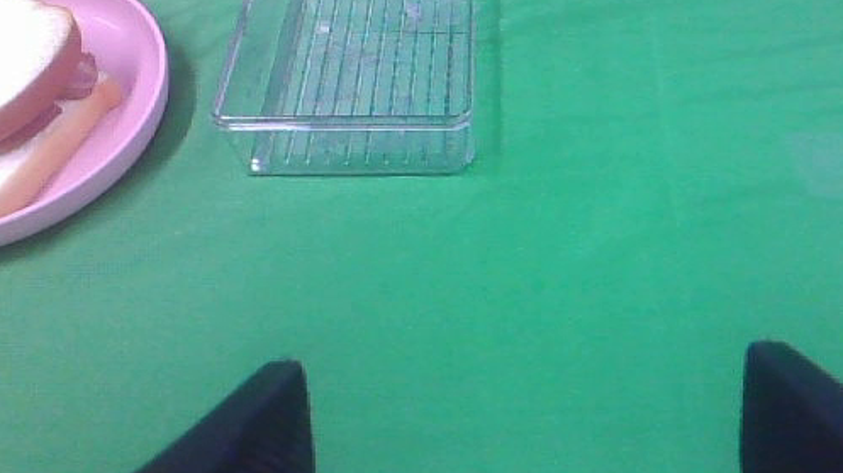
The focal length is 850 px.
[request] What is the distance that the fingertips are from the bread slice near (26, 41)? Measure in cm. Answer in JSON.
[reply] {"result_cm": 42.9}
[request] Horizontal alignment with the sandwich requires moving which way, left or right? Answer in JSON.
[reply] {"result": "left"}
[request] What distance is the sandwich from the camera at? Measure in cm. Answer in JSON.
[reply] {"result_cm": 43.8}
